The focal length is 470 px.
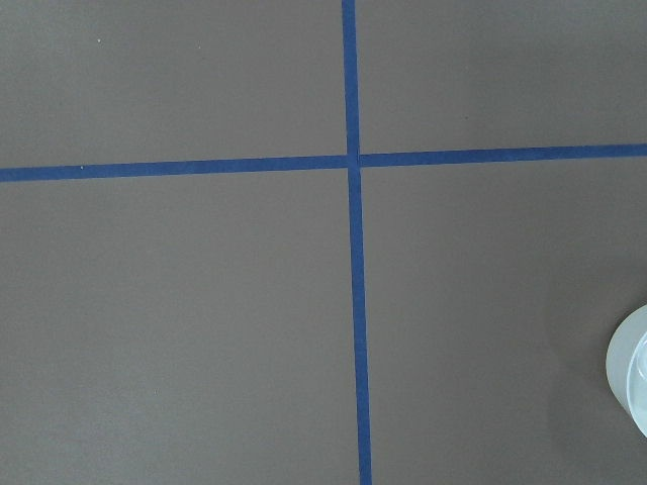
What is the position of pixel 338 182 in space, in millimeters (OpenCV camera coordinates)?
(11, -48, 361)

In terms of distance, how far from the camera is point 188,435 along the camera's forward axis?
37.5cm

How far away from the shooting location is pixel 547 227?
36.7 cm

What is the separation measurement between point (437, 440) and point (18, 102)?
0.416 metres

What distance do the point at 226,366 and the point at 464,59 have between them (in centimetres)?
29.9

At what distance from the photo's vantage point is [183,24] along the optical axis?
34.8cm

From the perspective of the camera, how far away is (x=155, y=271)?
36.3cm

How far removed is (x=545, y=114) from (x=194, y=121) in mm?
267

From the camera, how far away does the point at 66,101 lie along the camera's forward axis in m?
0.351

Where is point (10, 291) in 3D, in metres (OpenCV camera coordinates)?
(-0.242, 0.036, 0.362)

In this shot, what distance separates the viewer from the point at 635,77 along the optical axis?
1.177 feet

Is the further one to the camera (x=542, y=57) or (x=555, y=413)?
(x=555, y=413)

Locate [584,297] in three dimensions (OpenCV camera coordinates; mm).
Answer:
(207, 41, 372)

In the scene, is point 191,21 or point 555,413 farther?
point 555,413

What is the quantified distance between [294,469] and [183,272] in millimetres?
182

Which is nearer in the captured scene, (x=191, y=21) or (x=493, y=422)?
(x=191, y=21)

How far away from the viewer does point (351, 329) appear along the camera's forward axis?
1.216ft

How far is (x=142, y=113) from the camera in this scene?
35.3 cm

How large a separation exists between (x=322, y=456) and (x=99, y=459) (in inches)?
7.03

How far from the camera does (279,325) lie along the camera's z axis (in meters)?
0.369

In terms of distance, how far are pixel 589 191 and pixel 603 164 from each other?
23mm
